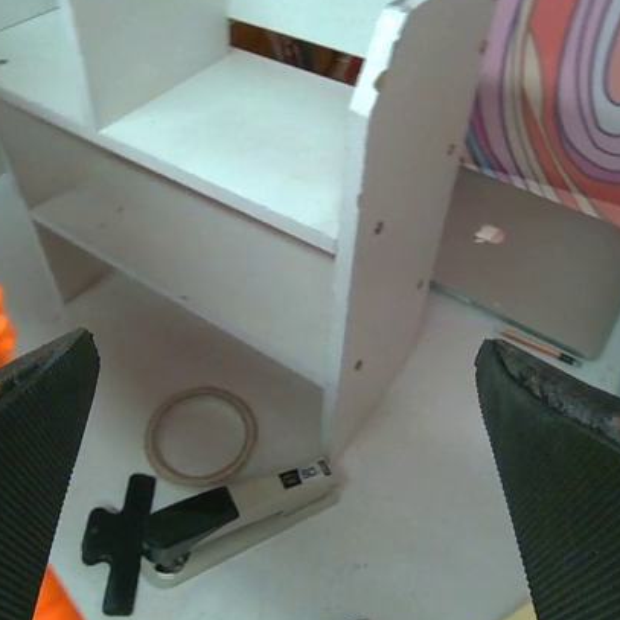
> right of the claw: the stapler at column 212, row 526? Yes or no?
no
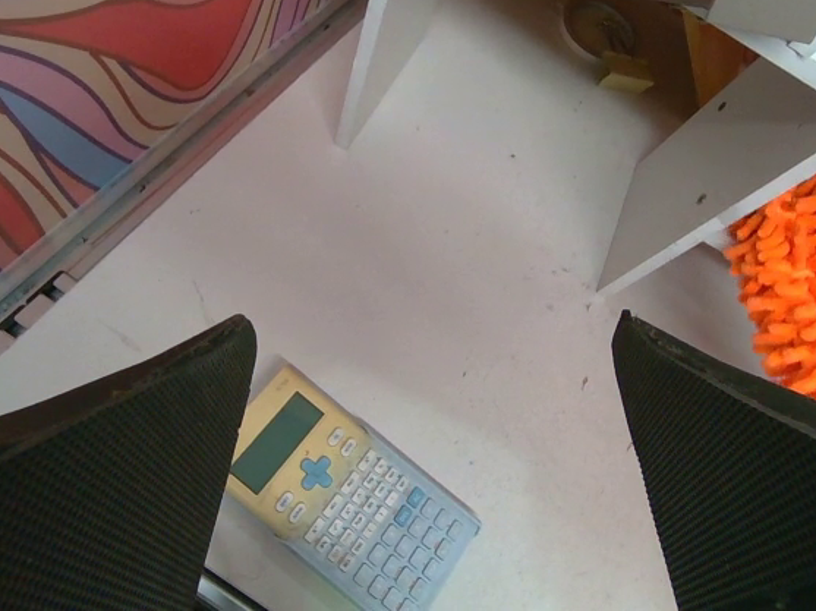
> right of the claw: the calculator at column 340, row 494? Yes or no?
no
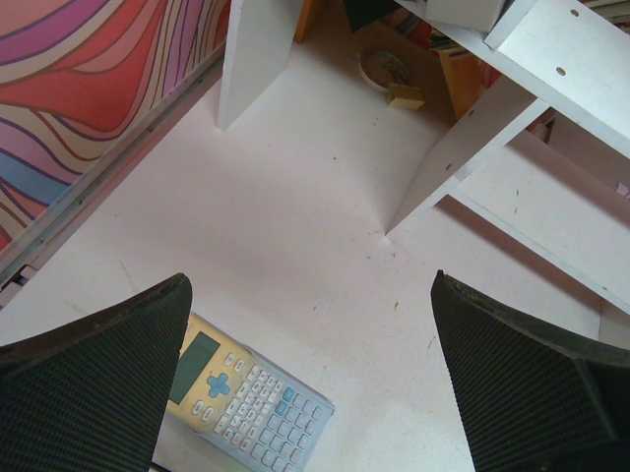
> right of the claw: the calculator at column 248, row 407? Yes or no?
no
